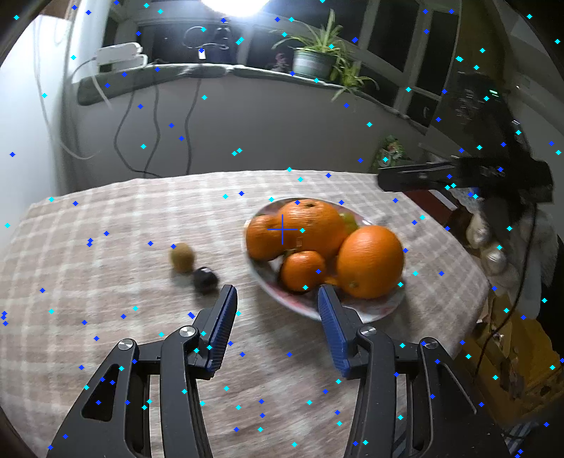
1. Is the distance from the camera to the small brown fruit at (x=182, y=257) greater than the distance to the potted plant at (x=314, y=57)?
no
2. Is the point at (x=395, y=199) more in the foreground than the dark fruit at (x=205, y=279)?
no
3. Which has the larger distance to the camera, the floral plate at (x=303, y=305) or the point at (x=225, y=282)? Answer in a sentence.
Checking the floral plate at (x=303, y=305) against the point at (x=225, y=282), the farther from the camera turns out to be the point at (x=225, y=282).
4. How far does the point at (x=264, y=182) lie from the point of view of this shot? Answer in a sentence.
The point at (x=264, y=182) has a depth from the camera of 36.0 cm.
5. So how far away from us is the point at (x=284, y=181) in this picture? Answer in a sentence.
Looking through the camera, the point at (x=284, y=181) is about 37.6 cm away.
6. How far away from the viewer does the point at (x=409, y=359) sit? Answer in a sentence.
The range from the camera to the point at (x=409, y=359) is 6.0 cm.
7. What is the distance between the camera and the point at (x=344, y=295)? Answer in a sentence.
The estimated depth of the point at (x=344, y=295) from the camera is 18.2 cm.
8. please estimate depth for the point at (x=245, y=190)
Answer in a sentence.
From where the picture was taken, the point at (x=245, y=190) is about 32.8 cm away.
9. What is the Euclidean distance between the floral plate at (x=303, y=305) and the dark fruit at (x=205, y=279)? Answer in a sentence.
The floral plate at (x=303, y=305) and the dark fruit at (x=205, y=279) sit about 8.6 cm from each other.
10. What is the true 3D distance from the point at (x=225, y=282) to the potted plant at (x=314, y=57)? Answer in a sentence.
The point at (x=225, y=282) and the potted plant at (x=314, y=57) are 74.1 cm apart.
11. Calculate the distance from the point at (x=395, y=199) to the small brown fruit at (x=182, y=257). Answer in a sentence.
Measured in 3D, the distance from the point at (x=395, y=199) to the small brown fruit at (x=182, y=257) is 44.2 cm.
